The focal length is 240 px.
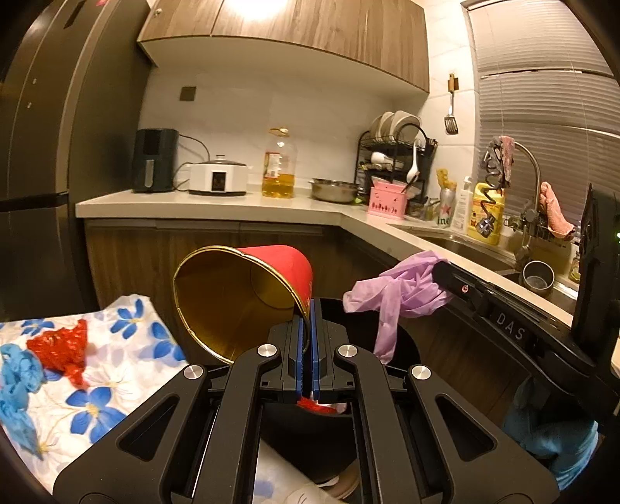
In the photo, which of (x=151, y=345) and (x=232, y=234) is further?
(x=232, y=234)

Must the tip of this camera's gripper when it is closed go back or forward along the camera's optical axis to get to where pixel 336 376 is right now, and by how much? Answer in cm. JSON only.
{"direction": "back", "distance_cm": 5.6}

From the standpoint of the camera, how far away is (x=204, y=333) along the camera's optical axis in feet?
0.437

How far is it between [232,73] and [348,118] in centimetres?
74.7

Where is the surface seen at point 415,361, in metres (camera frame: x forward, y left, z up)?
(0.249, -0.136, -0.144)

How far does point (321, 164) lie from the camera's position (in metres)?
1.330

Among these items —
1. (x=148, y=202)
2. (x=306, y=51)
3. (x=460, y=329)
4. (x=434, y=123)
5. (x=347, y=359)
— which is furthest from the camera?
(x=434, y=123)

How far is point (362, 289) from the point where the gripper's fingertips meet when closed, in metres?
0.089

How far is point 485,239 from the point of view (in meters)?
0.703

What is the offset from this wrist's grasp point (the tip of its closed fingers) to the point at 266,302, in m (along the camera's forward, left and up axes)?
(0.050, 0.032, -0.009)

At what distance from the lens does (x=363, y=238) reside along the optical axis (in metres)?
0.656

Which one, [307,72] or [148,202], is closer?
[148,202]

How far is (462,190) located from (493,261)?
1.119 feet

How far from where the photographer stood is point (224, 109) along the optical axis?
3.518 ft

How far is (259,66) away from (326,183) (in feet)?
2.538

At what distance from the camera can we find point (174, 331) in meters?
0.781

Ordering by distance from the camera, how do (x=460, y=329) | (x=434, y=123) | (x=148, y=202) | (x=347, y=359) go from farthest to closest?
(x=434, y=123), (x=148, y=202), (x=460, y=329), (x=347, y=359)

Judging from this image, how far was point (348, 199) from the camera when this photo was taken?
1.178 metres

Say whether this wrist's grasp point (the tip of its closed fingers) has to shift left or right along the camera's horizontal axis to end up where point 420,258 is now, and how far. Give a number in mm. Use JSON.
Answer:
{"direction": "right", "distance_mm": 99}

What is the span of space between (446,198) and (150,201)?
116.9 centimetres

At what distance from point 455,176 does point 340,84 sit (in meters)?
0.860

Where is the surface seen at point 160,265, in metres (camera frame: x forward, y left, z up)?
(0.699, 0.506, -0.065)

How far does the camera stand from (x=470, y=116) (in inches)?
30.81

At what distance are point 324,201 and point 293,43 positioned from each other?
80.2 cm

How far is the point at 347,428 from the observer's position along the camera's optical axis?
0.550 feet

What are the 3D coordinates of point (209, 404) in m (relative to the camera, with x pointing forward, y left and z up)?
(0.064, 0.035, -0.055)

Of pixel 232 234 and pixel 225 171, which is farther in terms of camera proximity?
pixel 225 171
